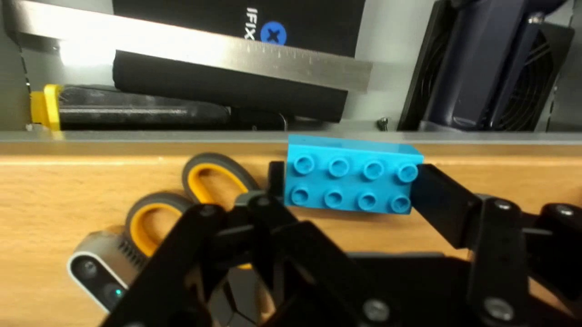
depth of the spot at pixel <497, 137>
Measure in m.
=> It's roughly 0.234 m from the lens.
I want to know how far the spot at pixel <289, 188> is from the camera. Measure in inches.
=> Maybe 6.2 in.
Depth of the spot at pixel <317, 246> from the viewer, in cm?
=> Maybe 8.9 cm.
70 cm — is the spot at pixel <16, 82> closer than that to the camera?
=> Yes
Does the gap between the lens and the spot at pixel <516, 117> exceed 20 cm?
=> Yes
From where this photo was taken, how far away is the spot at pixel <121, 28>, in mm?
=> The camera is 282 mm from the spot at pixel <121, 28>.
